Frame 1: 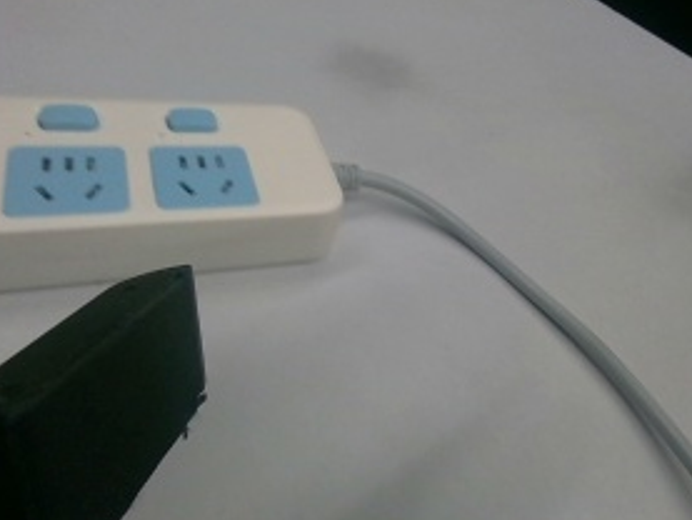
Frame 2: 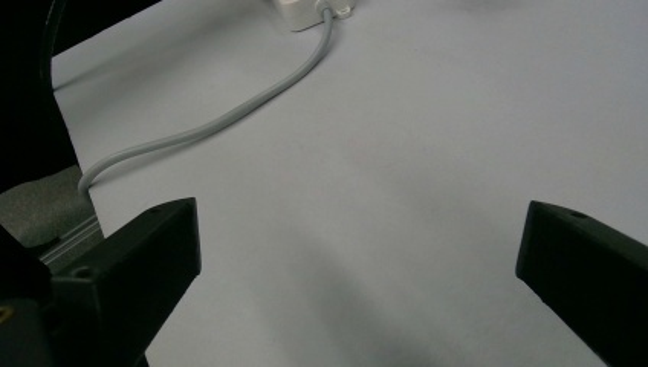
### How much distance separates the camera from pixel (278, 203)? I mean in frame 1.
About 8.0 in.

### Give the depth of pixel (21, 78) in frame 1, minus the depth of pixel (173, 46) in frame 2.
-4.1 in.

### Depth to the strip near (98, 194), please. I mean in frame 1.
About 7.4 in.

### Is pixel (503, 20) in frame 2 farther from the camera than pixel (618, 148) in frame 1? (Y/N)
N.

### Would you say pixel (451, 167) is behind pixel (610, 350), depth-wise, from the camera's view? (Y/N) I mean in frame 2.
Y.

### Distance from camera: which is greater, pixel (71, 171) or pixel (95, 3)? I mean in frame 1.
Pixel (95, 3).

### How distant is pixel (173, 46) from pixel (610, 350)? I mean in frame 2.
About 16.6 in.

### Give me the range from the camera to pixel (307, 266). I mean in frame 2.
About 6.6 in.

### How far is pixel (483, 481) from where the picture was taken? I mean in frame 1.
About 6.9 in.

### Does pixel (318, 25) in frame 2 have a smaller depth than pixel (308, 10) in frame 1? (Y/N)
Y.

